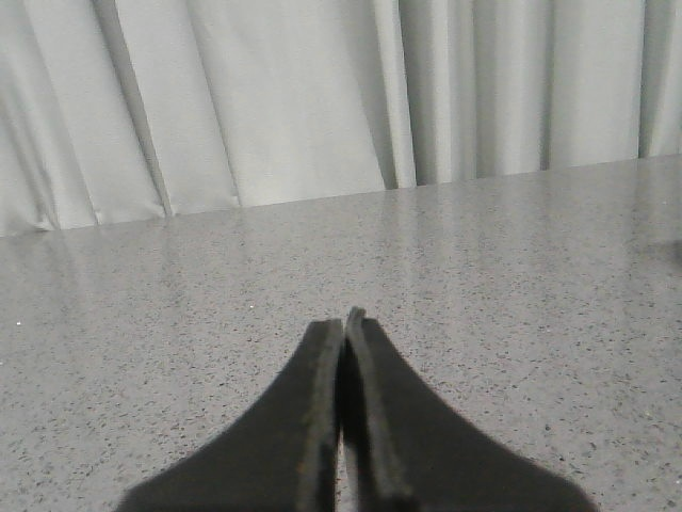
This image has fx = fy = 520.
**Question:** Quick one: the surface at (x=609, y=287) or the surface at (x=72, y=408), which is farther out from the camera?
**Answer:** the surface at (x=609, y=287)

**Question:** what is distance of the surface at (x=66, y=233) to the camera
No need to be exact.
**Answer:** 67 cm

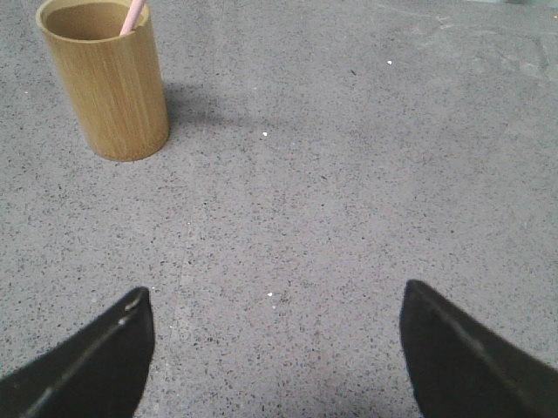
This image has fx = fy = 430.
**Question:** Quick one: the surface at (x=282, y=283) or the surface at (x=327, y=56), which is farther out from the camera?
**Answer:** the surface at (x=327, y=56)

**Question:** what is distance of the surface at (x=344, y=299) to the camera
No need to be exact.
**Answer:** 34 cm

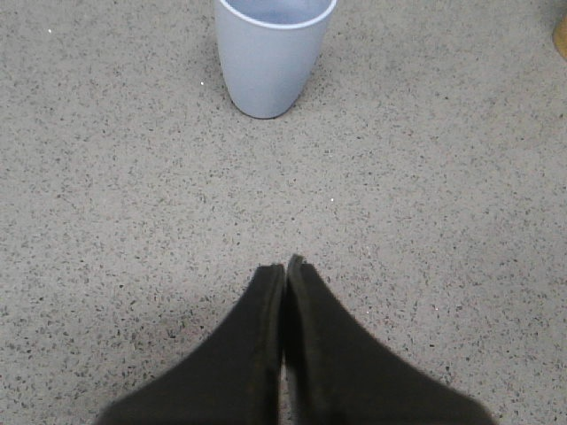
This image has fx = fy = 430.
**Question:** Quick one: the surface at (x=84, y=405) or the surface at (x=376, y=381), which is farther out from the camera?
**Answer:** the surface at (x=84, y=405)

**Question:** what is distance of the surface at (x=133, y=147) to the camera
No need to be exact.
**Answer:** 32 cm

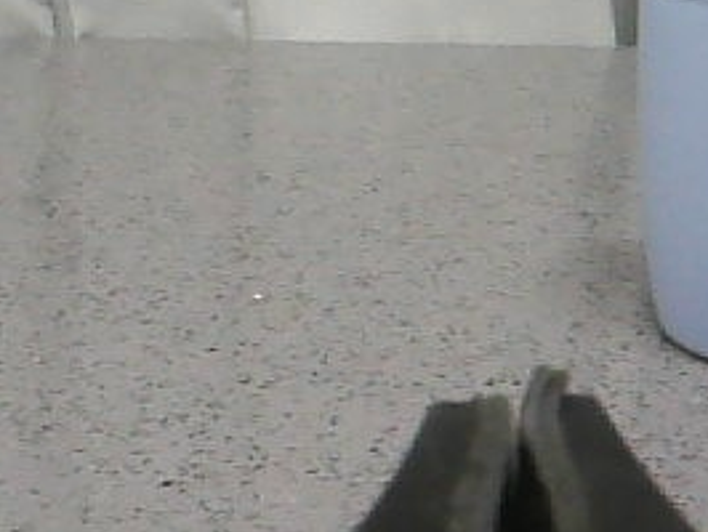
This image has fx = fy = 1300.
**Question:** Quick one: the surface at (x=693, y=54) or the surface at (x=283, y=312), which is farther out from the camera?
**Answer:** the surface at (x=283, y=312)

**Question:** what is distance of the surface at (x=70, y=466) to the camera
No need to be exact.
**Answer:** 32 cm

